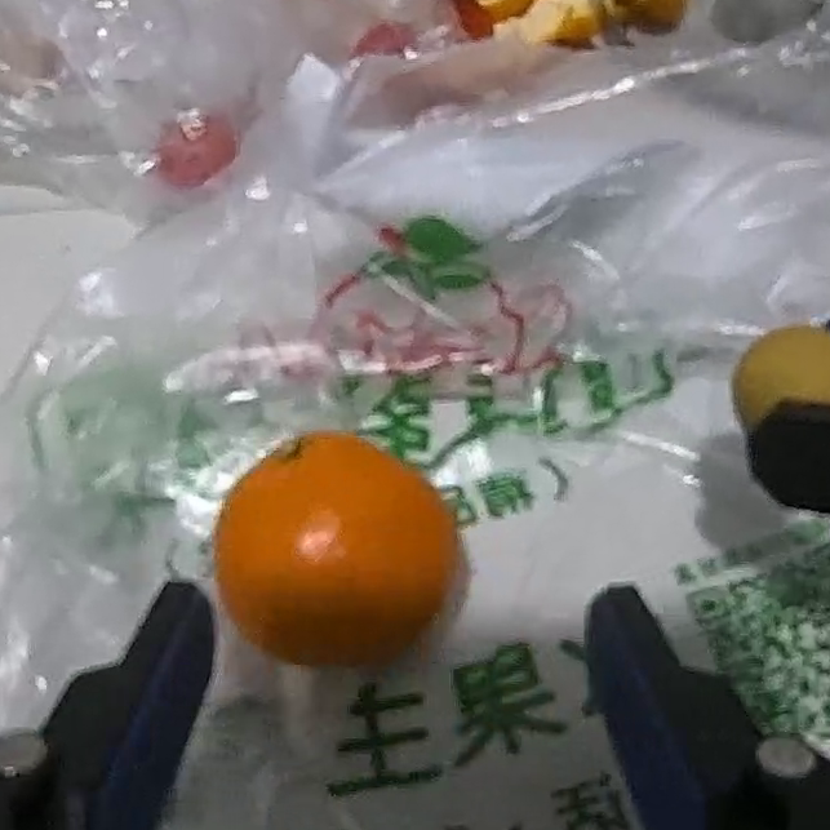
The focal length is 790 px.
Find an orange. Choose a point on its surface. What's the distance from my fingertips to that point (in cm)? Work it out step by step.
Where the fingertips would meet: pixel (391, 610), depth ≈ 13.1 cm
Orange: pixel (334, 550), depth ≈ 12.8 cm
Ahead = object depth - fingertip depth = 12.8 - 13.1 = -0.3 cm
Right of the fingertips ≈ -0.9 cm
Down from the fingertips ≈ -1.1 cm
Distance = sqrt(ahead^2 + right^2 + down^2) = sqrt((-0.3)^2 + (-0.9)^2 + (-1.1)^2) = 1.5 cm
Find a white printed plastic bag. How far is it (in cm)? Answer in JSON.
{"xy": [527, 795], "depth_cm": 13.1}
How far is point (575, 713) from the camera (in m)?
0.14
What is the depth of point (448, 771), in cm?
13.6
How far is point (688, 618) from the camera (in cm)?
15.2
